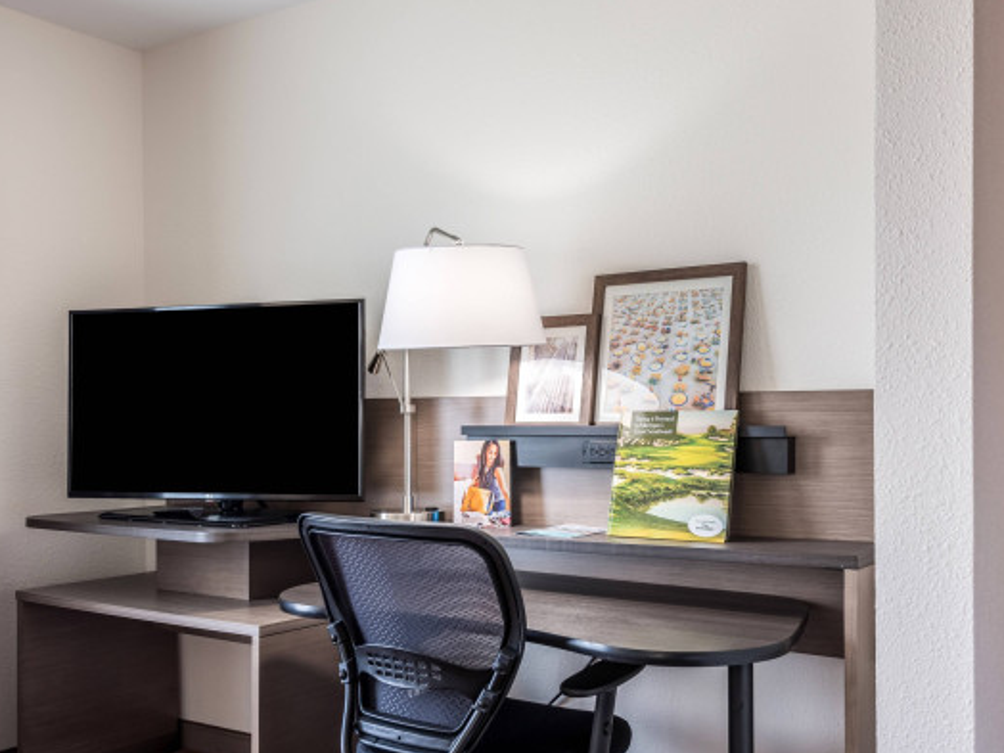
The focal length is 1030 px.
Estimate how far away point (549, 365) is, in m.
2.650
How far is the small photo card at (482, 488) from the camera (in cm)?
264.3
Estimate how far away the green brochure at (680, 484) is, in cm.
231.6
